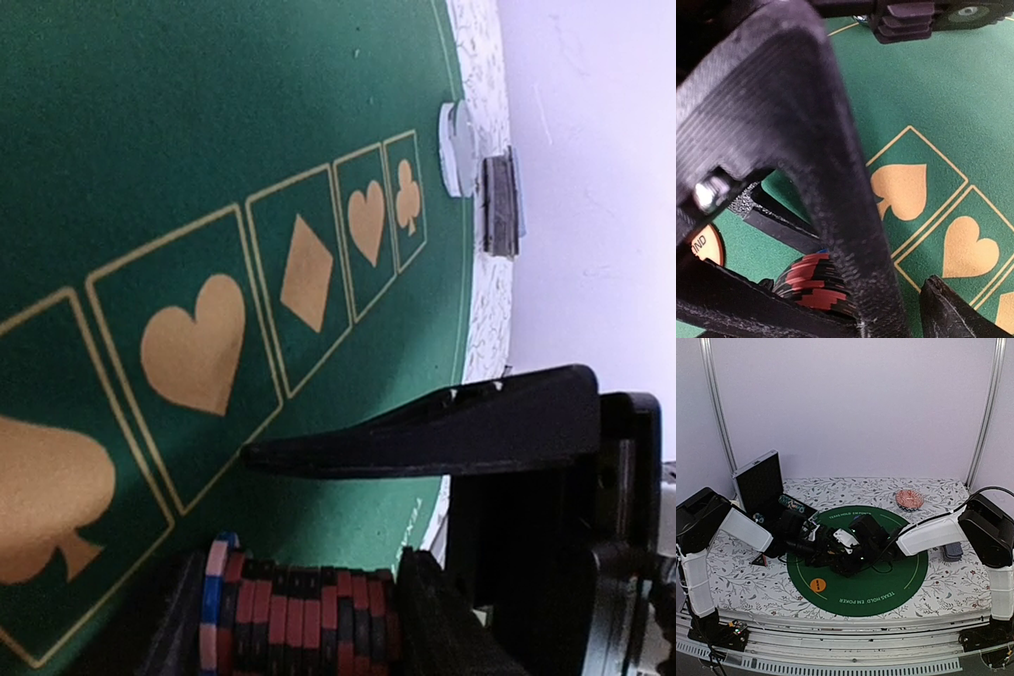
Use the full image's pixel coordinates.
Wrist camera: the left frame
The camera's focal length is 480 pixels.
[request] Guess how far the pale disc at [449, 149] is from the lens.
[reply] 25.2 cm
[request] How far is point [672, 504] located from the pale disc at [449, 149]?
[reply] 21.4 cm
[request] Can you tell how far the deck at [499, 204] is from the camera?
[reply] 38.0 cm
[request] Identify whichever of point [44, 485] and point [672, 504] lies farther from the camera.
[reply] point [672, 504]
[request] So how far away from us is point [606, 322] in this picture?
[reply] 64.1 cm
[request] At what distance from the camera does point [140, 68] appear?
[reply] 7.2 cm
